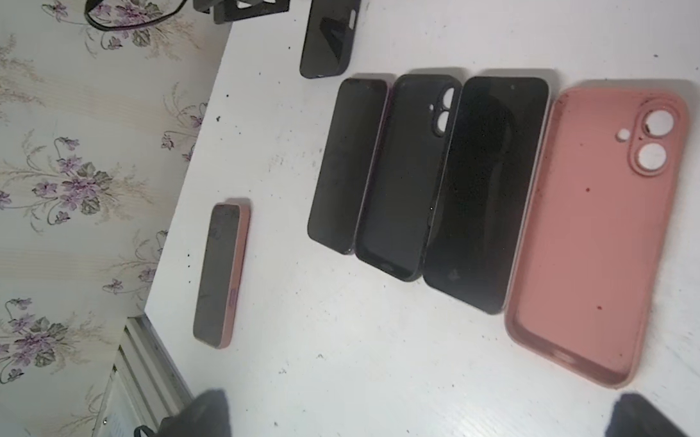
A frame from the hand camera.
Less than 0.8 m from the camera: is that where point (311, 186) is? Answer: Yes.
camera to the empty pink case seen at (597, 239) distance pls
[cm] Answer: Its depth is about 23.0 cm.
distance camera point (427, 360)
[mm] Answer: I'd estimate 314 mm.
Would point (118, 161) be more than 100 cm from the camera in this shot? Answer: No.
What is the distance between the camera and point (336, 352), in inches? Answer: About 15.2 in.
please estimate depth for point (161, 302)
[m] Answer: 0.662 m, roughly.
